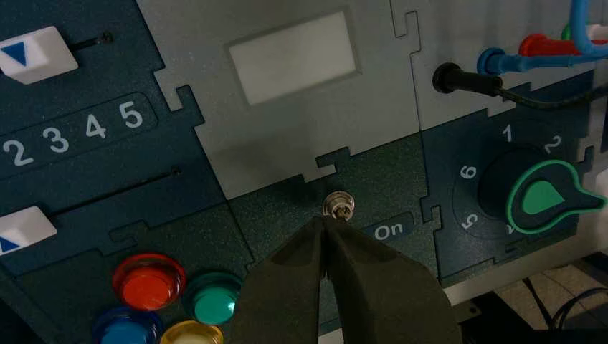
pixel <472, 121> vs pixel <17, 233> closest: pixel <17, 233>
pixel <230, 156> vs pixel <22, 46> closest: pixel <22, 46>
pixel <438, 308> vs pixel <102, 304> closest: pixel <438, 308>
the top switch near <338, 204> range from camera (mm): 153
pixel <439, 72> depth value (mm): 142
point-to-point distance the top switch near <338, 204>–pixel <102, 304> (mm): 127
point-to-point distance pixel <17, 233>–pixel <230, 156> (mm): 85
